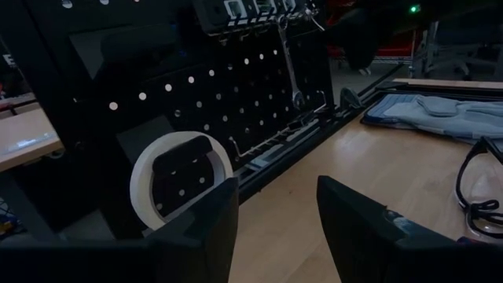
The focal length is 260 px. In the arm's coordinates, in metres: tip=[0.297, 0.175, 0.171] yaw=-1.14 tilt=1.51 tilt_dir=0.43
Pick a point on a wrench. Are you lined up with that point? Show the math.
Wrench: pixel (297, 97)
Spot straight below the gripper: below the picture
Gap right in the picture ≈ 0.062 m
Gap up in the picture ≈ 0.350 m
Picture right, in the arm's axes = (cos(yaw), sin(yaw)) = (cos(-1.14), sin(-1.14)) = (0.418, -0.909)
Picture up, in the arm's axes = (-sin(yaw), cos(yaw)) = (0.909, 0.418)
Move = gap right · picture right + gap up · picture up = 0.062 · (0.418, -0.909) + 0.350 · (0.909, 0.418) = (0.344, 0.090) m
Goal = tip + move = (0.297, 0.175) + (0.344, 0.090) = (0.641, 0.265) m
Length of the move = √(0.344² + 0.090²) = 0.356 m
Lined up (within 0.02 m)? 0.356 ≥ 0.02, so no
